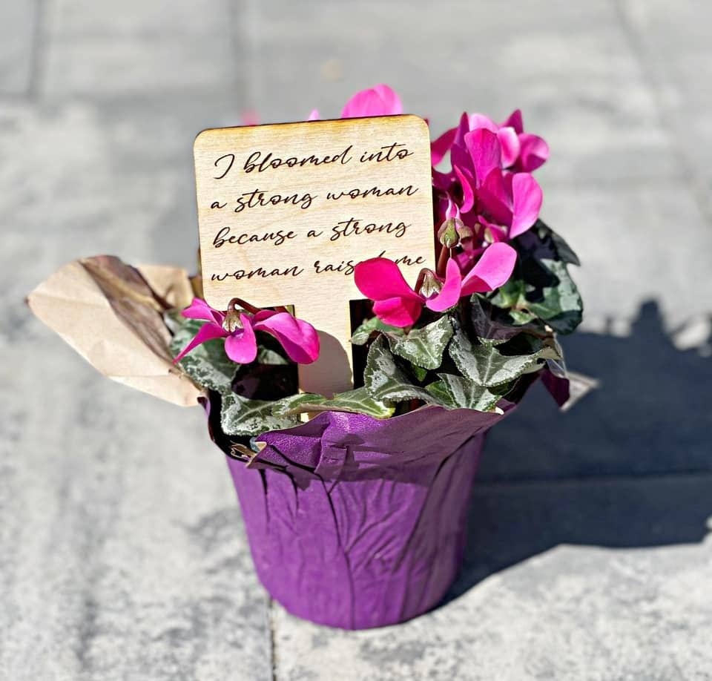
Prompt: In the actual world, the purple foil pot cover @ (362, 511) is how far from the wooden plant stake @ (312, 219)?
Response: 14.1 cm

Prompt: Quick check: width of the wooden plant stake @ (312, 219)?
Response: 10.0 cm

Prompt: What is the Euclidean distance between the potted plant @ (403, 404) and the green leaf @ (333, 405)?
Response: 3.2 cm

